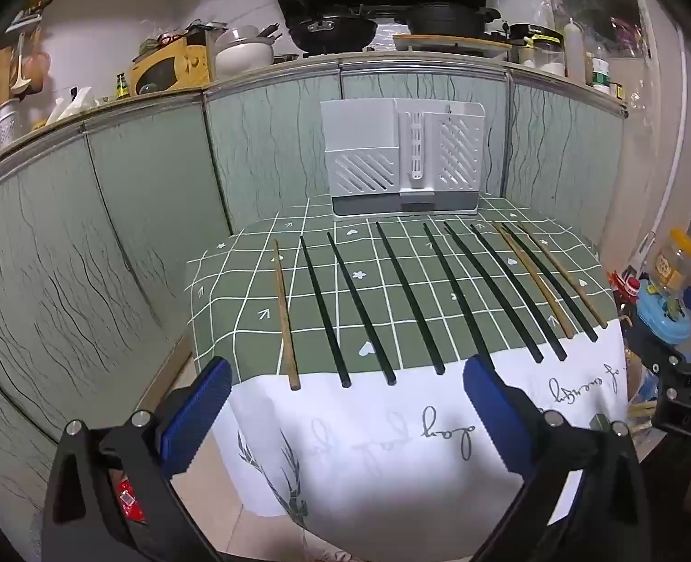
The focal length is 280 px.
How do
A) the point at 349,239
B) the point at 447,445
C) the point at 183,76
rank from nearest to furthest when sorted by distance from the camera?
1. the point at 447,445
2. the point at 349,239
3. the point at 183,76

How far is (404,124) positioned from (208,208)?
726 millimetres

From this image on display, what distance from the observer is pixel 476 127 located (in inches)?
13.13

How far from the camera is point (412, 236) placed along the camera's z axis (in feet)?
1.20

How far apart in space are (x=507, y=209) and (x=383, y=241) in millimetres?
280

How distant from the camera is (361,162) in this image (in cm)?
37.0

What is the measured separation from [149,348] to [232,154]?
2.084 ft

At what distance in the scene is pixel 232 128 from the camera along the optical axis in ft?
2.40

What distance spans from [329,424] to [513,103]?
796mm

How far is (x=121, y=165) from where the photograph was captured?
0.46 m

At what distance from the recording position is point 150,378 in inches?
23.45

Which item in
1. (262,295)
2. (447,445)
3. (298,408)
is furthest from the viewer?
(262,295)

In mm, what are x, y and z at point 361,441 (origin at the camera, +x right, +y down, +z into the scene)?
(10, 103, 159)

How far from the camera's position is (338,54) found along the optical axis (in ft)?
1.86

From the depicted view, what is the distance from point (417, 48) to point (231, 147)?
74.0 cm

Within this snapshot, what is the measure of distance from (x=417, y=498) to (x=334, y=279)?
8.94 inches

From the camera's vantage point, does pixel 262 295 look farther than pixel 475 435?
Yes

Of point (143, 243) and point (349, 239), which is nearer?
point (349, 239)

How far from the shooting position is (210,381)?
9.0 cm

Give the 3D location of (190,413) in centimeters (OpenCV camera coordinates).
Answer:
(-4.9, 4.2, 7.2)

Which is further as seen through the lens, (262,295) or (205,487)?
(205,487)

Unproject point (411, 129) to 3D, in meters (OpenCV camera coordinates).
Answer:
(0.092, -0.212, 0.346)

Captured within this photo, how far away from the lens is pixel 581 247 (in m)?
0.32
